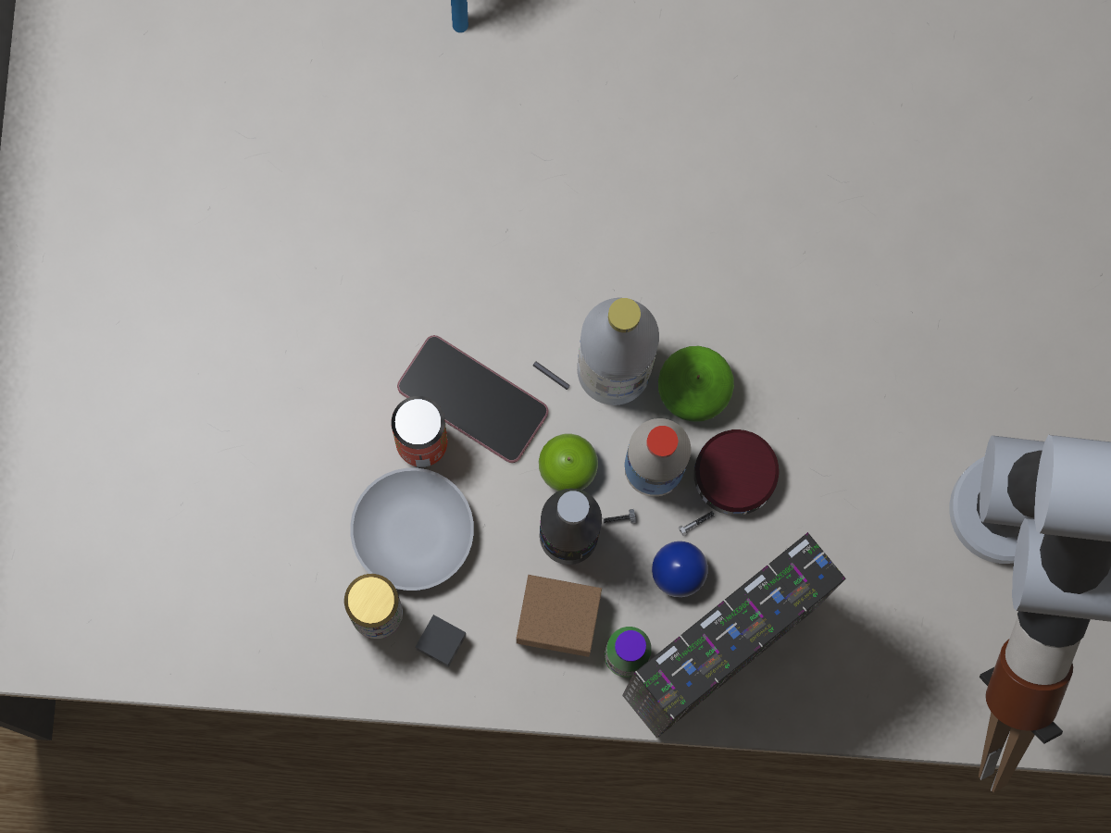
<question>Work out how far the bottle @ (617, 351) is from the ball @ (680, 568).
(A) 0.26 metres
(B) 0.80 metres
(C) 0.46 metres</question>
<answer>(A)</answer>
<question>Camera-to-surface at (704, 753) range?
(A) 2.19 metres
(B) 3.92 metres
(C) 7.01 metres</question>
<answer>(B)</answer>
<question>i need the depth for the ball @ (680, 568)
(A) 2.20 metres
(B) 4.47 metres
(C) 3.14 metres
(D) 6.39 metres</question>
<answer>(C)</answer>
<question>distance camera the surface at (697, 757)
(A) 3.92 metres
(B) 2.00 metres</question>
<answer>(A)</answer>
